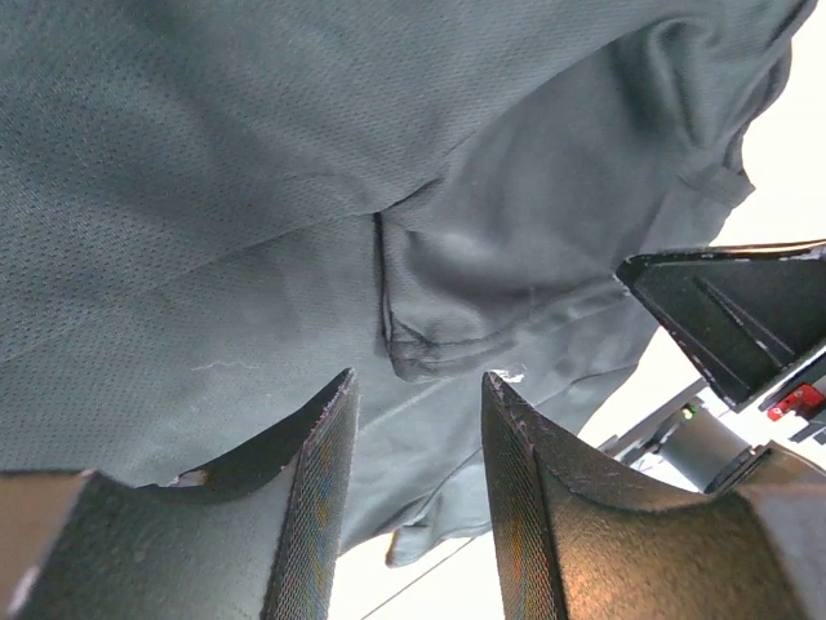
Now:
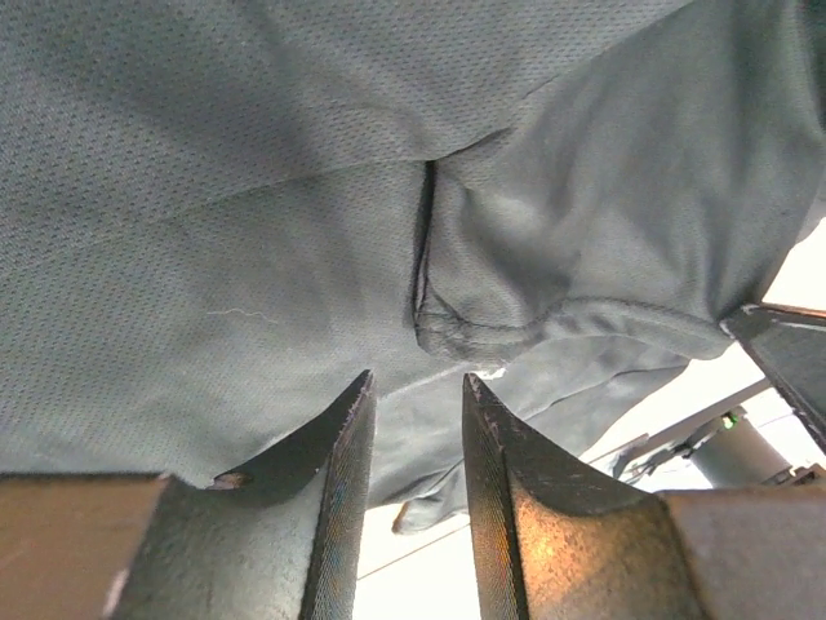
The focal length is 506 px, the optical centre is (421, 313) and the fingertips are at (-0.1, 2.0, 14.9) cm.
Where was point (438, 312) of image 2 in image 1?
[407, 340]
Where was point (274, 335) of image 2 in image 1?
[253, 382]
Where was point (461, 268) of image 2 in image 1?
[418, 297]
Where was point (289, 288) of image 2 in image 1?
[264, 338]
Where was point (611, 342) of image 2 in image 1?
[564, 351]
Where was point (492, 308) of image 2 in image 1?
[454, 325]
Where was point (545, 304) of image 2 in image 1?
[506, 315]
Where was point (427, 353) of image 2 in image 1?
[403, 380]
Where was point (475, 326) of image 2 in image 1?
[442, 345]
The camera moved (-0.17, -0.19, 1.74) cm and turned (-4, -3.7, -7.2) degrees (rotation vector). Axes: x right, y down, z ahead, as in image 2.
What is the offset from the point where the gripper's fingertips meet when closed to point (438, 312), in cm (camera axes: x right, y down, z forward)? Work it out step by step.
In image 1: (407, 340)
Lens distortion: small
With the camera's turn undone = (407, 340) rotated by (4, 3.7, 7.2) degrees = (439, 305)
Disparity in y = 305 - 312 = -7 px, too small to triangulate
Depth by eye ≈ 16.7 cm
Right of the camera = (x - centre x) × depth / focal length = (438 - 421) × 16.7 / 506 = 0.6 cm
Down from the camera = (y - centre y) × depth / focal length = (312 - 313) × 16.7 / 506 = 0.0 cm
Offset = (right, down, depth) - fingertips = (0.6, 0.0, 16.7) - (-0.1, 2.0, 14.9) = (0.7, -2.0, 1.8) cm
Is that point where the fingertips would close? no
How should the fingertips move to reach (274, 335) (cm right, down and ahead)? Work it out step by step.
In image 1: (253, 382)
Lens distortion: small
With the camera's turn undone = (253, 382) rotated by (4, 3.7, 7.2) degrees = (284, 326)
Disparity in x = 284 - 274 = 10 px
Pixels from centre = 284 - 421 = -137 px
Depth = (focal length × move right - pixels from centre × move ahead) / disparity = (506 × (-0.17) - (-137) × 1.74) / 10 = (-86.02 - (-238.38)) / 10 = 152.36 / 10 = 15.2 cm
Right of the camera = (x - centre x) × depth / focal length = (274 - 421) × 15.2 / 506 = -4.4 cm
Down from the camera = (y - centre y) × depth / focal length = (335 - 313) × 15.2 / 506 = 0.7 cm
Offset = (right, down, depth) - fingertips = (-4.4, 0.7, 15.2) - (-0.1, 2.0, 14.9) = (-4.3, -1.3, 0.3) cm
Is that point where the fingertips would close? maybe
